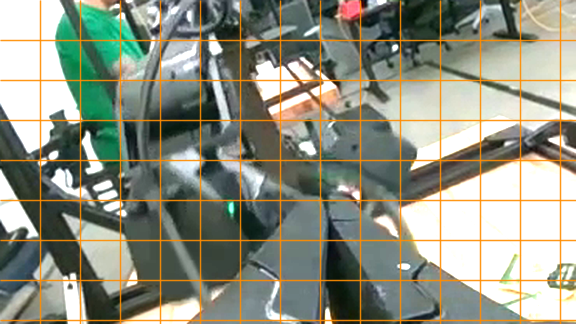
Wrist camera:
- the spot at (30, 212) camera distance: 74.5 cm
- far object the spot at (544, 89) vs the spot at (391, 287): The spot at (544, 89)
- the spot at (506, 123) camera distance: 89.2 cm
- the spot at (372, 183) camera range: 34.5 cm
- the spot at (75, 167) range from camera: 190.7 cm
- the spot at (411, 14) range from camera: 506.5 cm
